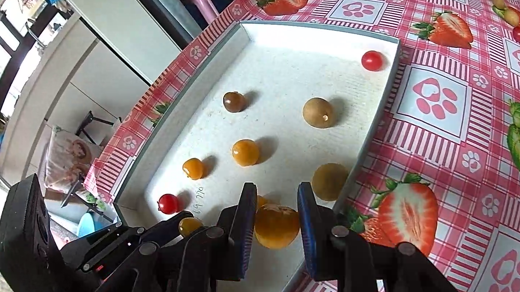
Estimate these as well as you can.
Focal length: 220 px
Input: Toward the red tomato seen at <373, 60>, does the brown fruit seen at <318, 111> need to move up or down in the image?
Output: Up
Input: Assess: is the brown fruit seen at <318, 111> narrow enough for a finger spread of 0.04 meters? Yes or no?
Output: Yes
